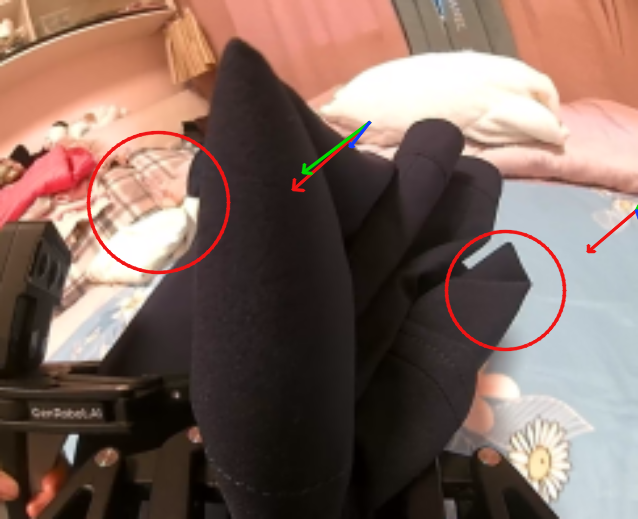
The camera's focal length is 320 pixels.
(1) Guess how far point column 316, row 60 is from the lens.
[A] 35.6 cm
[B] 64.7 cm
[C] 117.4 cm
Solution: C
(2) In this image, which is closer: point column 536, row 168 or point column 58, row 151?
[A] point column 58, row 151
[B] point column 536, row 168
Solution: B
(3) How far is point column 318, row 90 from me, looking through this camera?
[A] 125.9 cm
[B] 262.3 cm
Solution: A
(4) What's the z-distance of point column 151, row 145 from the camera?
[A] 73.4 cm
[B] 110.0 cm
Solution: B
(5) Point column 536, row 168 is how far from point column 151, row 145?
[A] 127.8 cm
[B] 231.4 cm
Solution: A
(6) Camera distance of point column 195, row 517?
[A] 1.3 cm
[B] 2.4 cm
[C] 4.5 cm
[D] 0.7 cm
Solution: C
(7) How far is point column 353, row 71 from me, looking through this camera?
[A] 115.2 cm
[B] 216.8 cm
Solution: A
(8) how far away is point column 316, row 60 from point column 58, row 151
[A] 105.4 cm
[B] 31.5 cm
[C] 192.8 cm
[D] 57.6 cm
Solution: A
